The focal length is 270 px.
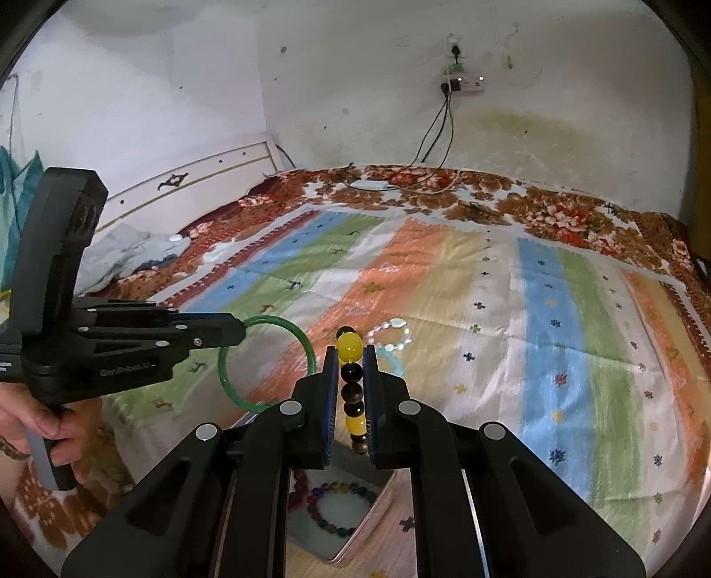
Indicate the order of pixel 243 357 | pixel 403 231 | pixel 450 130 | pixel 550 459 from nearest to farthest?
1. pixel 550 459
2. pixel 243 357
3. pixel 403 231
4. pixel 450 130

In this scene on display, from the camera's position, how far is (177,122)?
2.582 feet

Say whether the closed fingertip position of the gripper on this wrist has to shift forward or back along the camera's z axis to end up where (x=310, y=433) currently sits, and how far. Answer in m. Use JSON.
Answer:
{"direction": "back", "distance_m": 0.060}

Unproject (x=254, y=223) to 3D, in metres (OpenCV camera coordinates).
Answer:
(-0.326, -0.223, 0.835)

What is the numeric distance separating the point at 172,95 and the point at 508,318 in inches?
53.36

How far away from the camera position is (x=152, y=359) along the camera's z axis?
98 mm

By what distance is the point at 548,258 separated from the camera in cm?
53.6

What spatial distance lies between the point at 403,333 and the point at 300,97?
1.247 m

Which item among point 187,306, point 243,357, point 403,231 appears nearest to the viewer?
point 243,357

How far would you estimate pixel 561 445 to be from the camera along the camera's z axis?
0.205 meters

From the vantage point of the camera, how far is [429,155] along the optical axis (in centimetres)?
98.7

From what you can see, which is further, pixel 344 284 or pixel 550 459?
pixel 344 284

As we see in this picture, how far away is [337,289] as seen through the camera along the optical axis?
500mm

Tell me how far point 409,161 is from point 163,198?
1004 mm

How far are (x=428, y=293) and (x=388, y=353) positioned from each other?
0.153 metres

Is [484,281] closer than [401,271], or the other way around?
[484,281]

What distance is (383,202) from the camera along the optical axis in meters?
0.905

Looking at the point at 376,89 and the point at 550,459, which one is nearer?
the point at 550,459

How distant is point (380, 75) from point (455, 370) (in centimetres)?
112.4

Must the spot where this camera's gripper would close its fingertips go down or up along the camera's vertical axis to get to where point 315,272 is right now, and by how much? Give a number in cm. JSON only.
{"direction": "up", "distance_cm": 7.6}

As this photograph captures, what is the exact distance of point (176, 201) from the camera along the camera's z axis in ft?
2.823

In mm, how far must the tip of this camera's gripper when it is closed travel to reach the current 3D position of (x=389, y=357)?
237

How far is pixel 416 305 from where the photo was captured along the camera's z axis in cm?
44.1

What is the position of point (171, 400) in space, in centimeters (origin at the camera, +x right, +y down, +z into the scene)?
(-24.9, 14.8, 29.0)

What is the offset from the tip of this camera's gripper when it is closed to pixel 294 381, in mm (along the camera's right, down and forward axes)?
(-77, 77, 198)

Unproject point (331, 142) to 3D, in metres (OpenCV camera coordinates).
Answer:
(-0.108, -0.700, 1.142)

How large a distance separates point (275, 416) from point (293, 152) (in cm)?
143.0
